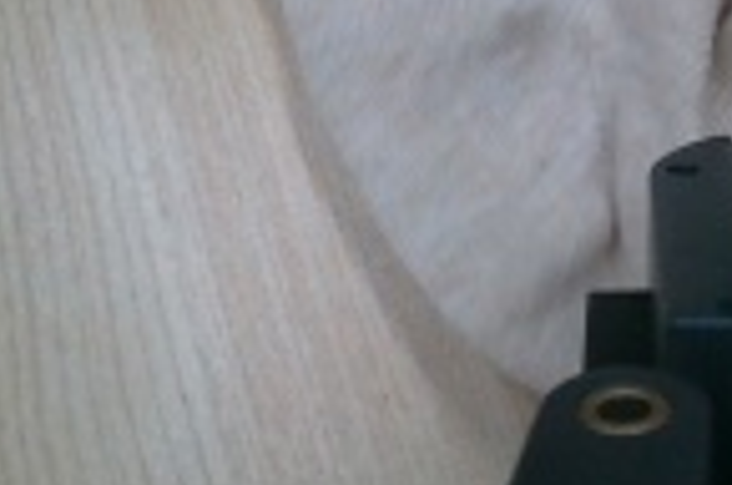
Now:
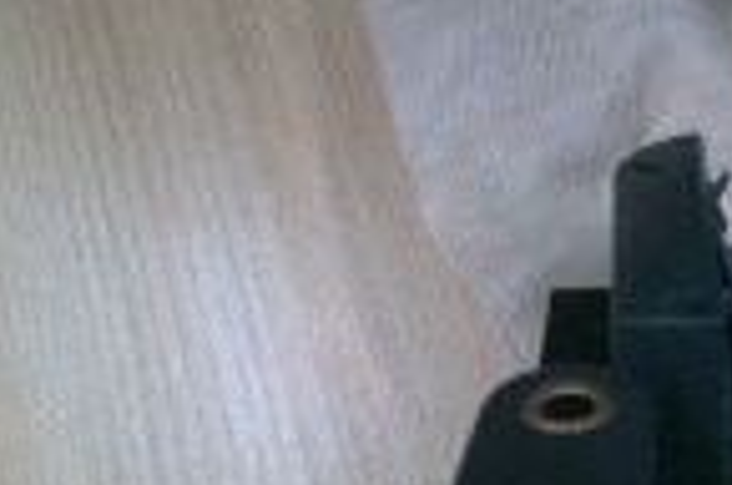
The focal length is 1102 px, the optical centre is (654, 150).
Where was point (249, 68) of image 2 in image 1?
out of view
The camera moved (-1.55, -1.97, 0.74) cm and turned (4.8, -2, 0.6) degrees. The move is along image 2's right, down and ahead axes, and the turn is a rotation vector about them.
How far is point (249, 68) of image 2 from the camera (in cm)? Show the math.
Same point in image 1: out of view, so can't triangulate
Depth ≈ 15.3 cm
